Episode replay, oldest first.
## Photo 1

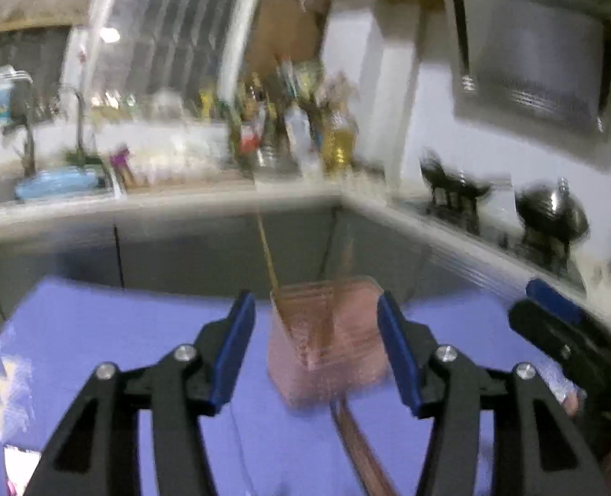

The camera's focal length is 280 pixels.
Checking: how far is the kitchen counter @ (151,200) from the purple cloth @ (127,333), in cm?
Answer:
34.5 centimeters
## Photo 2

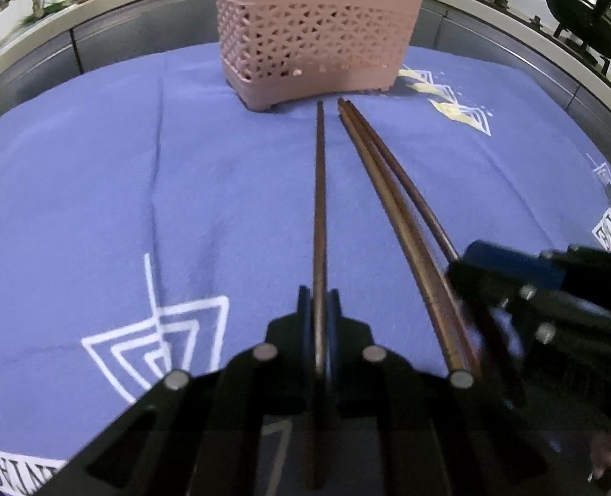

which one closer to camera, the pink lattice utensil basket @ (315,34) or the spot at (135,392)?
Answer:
the spot at (135,392)
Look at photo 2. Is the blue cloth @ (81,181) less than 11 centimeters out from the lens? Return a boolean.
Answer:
false
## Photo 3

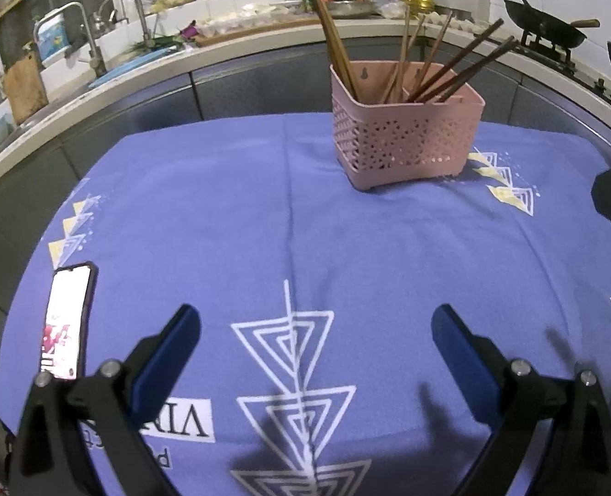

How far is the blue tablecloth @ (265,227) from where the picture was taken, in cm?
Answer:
28.0 centimeters
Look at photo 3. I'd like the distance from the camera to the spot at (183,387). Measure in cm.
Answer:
19.0 centimeters
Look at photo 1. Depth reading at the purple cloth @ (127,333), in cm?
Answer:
35.9 centimeters
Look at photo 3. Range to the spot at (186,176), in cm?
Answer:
34.9 centimeters
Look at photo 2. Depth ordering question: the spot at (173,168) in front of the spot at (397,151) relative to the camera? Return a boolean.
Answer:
true
